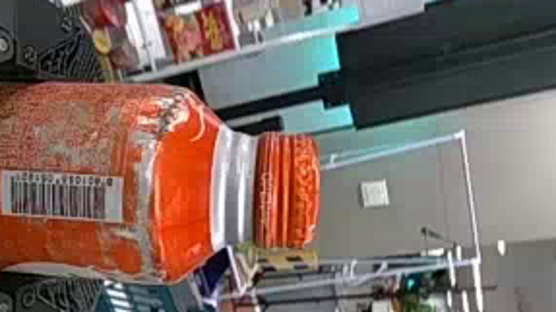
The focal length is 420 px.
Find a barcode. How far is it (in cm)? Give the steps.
Position in the image: (41, 194)
Endpoints: (59, 218), (62, 175)
Size in the image = sqrt((62 - 59)**2 + (218 - 175)**2) = 43 px
Actual size ~ 1.2 cm
Distance = focal length * actual size / size in the image = 420 * 1.2 / 43 = 11.7 cm
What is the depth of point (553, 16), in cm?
112.1
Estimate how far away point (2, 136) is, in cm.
12.0
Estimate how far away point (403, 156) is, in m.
2.06
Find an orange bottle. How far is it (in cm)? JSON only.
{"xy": [88, 181], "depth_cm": 11.2}
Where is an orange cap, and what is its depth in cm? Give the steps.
Position in the image: (287, 175)
Endpoints: (286, 136), (286, 247)
Size in the image = 247 - 136 = 111 px
Actual size ~ 3.3 cm
Distance = focal length * actual size / size in the image = 420 * 3.3 / 111 = 12.5 cm
